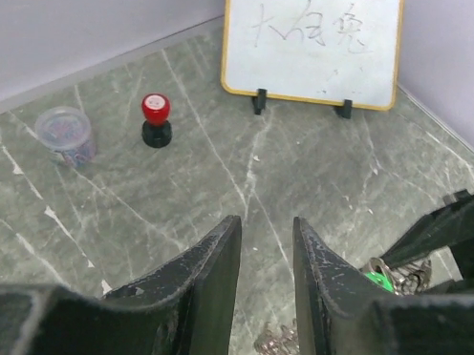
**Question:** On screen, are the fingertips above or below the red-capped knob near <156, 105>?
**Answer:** Below.

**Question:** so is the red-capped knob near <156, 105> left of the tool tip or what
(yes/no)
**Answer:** Yes.

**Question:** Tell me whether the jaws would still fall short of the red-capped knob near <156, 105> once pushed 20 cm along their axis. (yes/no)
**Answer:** Yes.

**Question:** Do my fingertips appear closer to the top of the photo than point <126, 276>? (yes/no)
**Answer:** Yes.

